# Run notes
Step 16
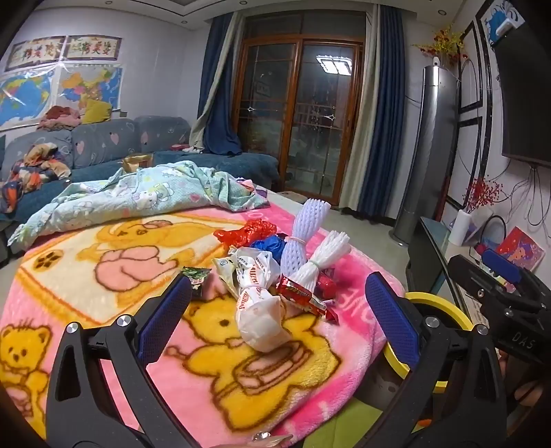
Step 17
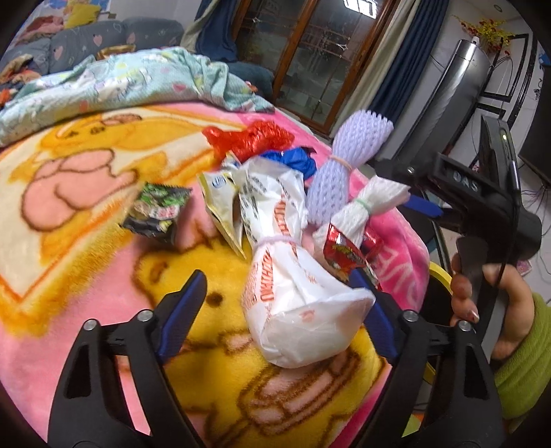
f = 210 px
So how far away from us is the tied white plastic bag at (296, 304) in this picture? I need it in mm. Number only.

91

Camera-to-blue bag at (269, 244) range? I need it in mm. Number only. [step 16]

371

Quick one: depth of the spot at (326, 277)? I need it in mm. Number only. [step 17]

106

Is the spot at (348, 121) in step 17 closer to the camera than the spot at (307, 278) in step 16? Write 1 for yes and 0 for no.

1

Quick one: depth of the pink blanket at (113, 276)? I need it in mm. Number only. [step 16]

283

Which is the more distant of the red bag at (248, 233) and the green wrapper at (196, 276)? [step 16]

red bag

